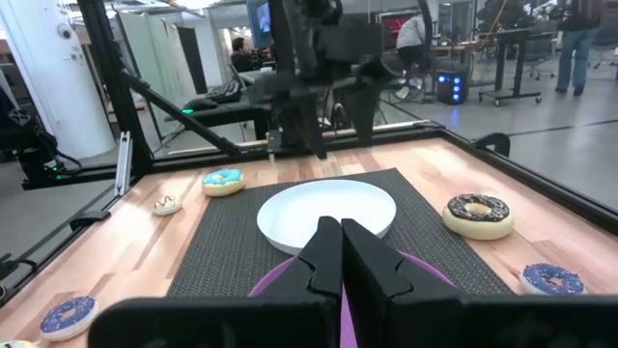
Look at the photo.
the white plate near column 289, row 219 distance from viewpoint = 46.9 cm
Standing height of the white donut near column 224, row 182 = 2.7 cm
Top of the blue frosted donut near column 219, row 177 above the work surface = 2.7 cm
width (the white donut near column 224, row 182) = 7.3 cm
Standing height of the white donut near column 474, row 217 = 3.1 cm
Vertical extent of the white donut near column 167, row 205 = 1.5 cm
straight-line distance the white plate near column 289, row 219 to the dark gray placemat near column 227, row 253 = 10.3 cm
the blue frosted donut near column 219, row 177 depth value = 59.7 cm
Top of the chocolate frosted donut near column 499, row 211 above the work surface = 3.1 cm
